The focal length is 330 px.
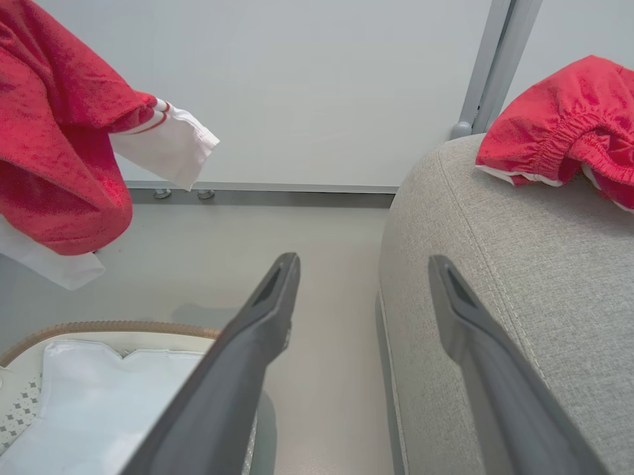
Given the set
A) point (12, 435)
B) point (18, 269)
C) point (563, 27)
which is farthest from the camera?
point (18, 269)

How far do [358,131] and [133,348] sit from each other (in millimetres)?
520

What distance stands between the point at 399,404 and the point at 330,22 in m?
0.564

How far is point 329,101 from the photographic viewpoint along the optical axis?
608mm

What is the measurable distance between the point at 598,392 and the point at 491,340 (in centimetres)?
15.7

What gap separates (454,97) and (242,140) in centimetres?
42.3

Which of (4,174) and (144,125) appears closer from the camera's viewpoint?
(4,174)

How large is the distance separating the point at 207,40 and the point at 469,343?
2.065ft

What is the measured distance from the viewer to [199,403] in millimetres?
64

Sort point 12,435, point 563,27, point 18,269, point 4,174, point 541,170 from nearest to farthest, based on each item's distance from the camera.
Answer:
1. point 4,174
2. point 541,170
3. point 12,435
4. point 563,27
5. point 18,269

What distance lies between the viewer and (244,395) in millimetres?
72

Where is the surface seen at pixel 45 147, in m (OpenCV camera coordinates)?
(-0.156, -0.052, 0.198)

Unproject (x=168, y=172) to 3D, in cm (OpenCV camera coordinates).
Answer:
(-12.3, -5.4, 28.4)

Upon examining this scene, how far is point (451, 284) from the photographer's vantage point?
0.089 m

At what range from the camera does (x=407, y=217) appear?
358mm

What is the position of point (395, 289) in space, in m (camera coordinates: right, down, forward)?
(0.092, 0.062, 0.373)

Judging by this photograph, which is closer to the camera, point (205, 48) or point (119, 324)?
point (119, 324)

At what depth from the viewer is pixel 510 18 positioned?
0.494m

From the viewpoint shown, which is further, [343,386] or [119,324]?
[343,386]

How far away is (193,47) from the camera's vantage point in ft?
1.833

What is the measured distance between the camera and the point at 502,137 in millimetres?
266

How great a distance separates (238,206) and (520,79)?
0.655 meters

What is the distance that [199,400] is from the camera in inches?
2.53
